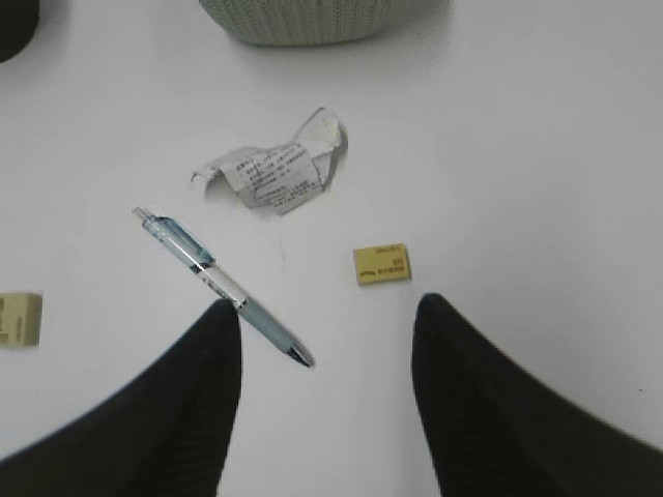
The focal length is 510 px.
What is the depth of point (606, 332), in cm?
30.7
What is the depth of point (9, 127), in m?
0.343
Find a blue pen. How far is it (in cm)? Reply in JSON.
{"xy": [223, 289], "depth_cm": 31.0}
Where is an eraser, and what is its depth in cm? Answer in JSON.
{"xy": [382, 264], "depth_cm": 30.8}
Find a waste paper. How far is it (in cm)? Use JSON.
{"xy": [271, 171], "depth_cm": 29.6}
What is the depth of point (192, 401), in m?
0.083
